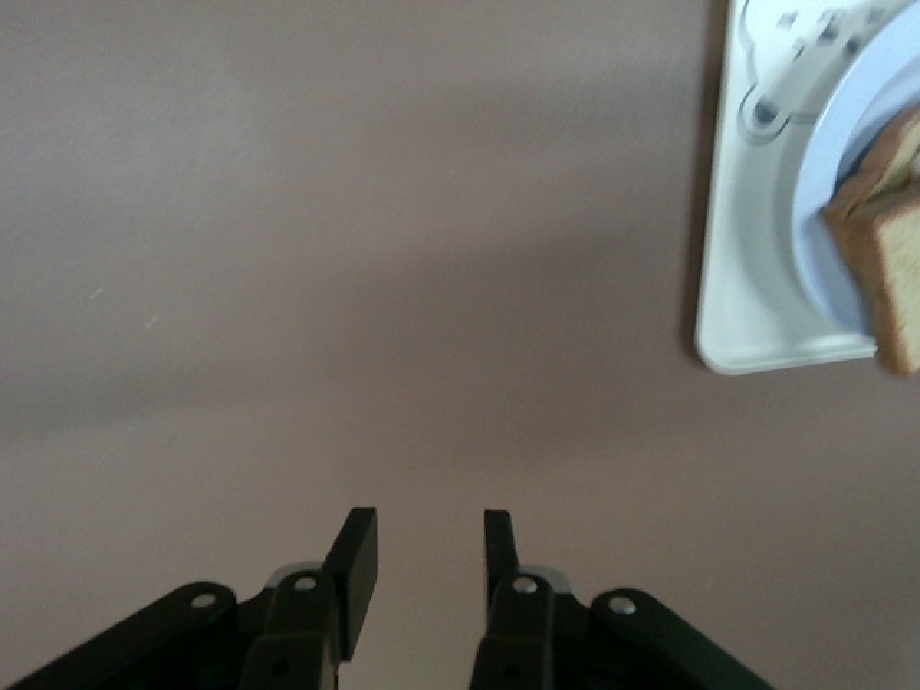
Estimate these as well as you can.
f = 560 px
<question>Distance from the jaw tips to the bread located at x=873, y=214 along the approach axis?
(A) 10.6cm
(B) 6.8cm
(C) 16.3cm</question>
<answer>(C) 16.3cm</answer>
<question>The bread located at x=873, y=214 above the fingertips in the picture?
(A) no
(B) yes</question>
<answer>(B) yes</answer>
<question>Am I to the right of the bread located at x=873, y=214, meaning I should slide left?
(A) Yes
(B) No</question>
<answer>(B) No</answer>
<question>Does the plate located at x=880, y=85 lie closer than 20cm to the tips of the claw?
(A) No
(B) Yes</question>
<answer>(A) No</answer>
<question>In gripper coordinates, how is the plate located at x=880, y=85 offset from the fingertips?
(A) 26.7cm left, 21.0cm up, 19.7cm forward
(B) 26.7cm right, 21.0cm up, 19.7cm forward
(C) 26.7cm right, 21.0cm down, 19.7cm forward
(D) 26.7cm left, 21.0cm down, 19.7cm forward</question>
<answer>(B) 26.7cm right, 21.0cm up, 19.7cm forward</answer>
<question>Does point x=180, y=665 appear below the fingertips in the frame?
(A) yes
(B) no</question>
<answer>(A) yes</answer>
